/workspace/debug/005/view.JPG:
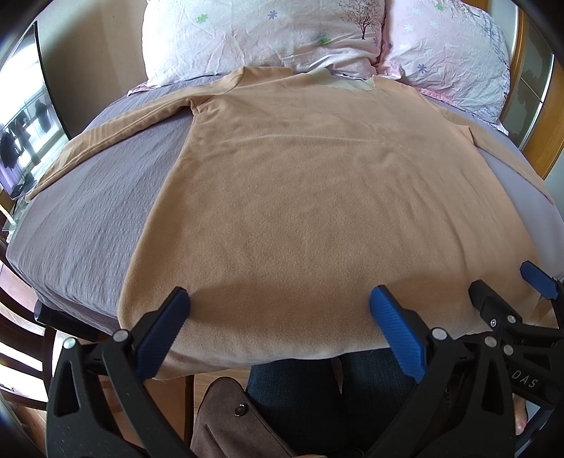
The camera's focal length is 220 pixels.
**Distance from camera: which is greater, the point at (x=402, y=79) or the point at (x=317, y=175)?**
the point at (x=402, y=79)

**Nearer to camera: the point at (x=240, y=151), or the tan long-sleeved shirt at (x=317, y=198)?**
the tan long-sleeved shirt at (x=317, y=198)

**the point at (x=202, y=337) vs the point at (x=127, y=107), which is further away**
the point at (x=127, y=107)

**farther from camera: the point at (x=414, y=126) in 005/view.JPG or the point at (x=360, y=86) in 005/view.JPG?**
the point at (x=360, y=86) in 005/view.JPG

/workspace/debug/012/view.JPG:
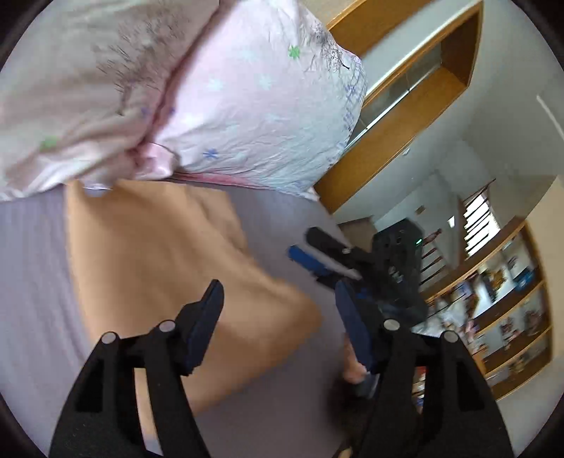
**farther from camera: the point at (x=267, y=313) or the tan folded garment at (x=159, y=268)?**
the point at (x=267, y=313)

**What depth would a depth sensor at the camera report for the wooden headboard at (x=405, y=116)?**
~1360 mm

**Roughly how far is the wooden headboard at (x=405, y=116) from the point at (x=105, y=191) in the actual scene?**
~1892 mm

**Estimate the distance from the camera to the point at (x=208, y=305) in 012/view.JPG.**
~94 mm

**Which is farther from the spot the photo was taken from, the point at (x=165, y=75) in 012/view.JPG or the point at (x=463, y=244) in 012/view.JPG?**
the point at (x=463, y=244) in 012/view.JPG

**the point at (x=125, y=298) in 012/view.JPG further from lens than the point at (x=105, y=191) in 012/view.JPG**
no

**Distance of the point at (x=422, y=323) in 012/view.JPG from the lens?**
~181 mm

